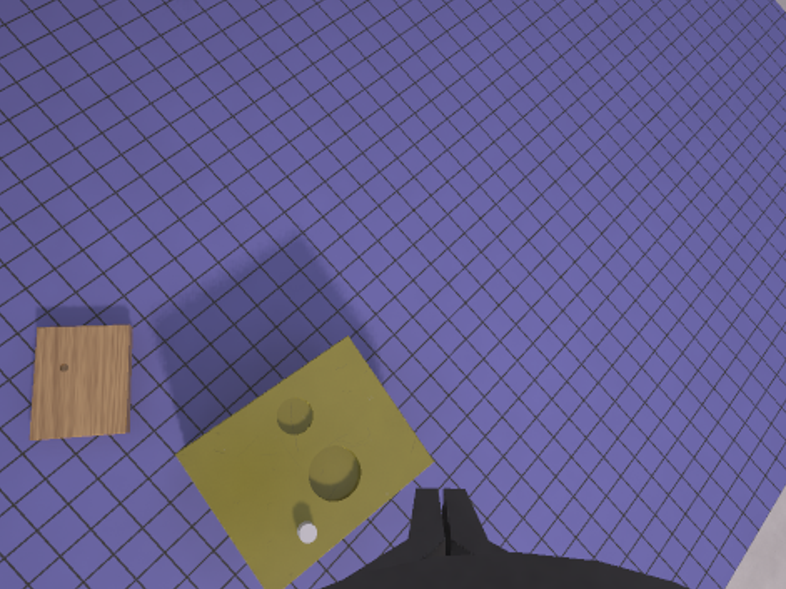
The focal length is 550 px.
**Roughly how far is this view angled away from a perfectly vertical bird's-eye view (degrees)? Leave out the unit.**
20

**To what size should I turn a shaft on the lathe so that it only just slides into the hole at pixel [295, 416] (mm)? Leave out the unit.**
19

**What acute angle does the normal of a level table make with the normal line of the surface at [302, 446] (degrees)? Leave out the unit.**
0

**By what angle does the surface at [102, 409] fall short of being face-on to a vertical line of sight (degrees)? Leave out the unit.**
0

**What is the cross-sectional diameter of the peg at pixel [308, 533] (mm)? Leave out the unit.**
9

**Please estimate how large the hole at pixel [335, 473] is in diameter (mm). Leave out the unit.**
28

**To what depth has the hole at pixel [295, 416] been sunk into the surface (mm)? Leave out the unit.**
4

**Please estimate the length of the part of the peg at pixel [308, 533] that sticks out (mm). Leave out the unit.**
8

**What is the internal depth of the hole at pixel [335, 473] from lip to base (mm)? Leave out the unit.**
7

